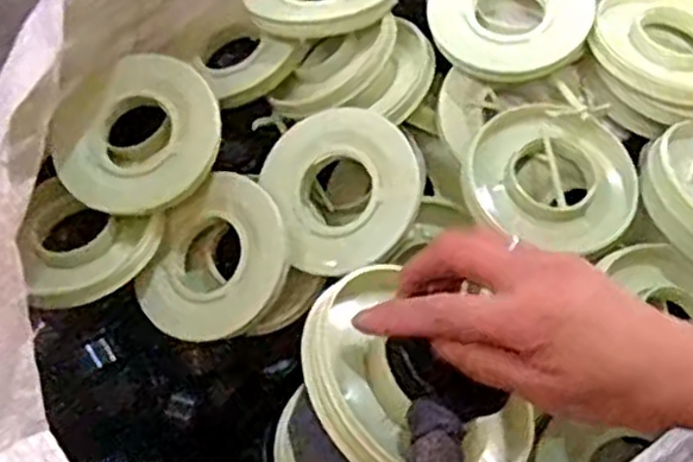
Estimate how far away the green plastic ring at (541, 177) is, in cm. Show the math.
Edges: (460, 178), (638, 178)
Actual span ≈ 13.7 cm
Apparent span = 638 − 460 = 178 px
Focal length ≈ 830 px
Distance = focal length × actual span ÷ apparent span = 830 × 13.7 ÷ 178 = 63.9 cm
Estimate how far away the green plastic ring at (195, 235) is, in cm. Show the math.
Edges: (258, 184), (177, 339)
Actual span ≈ 13.9 cm
Apparent span = √((258 − 177)² + (339 − 184)²) = 175 px
Distance = focal length × actual span ÷ apparent span = 830 × 13.9 ÷ 175 = 65.9 cm
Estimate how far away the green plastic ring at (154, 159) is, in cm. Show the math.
Edges: (50, 135), (221, 135)
Actual span ≈ 13.5 cm
Apparent span = 221 − 50 = 171 px
Distance = focal length × actual span ÷ apparent span = 830 × 13.5 ÷ 171 = 65.5 cm
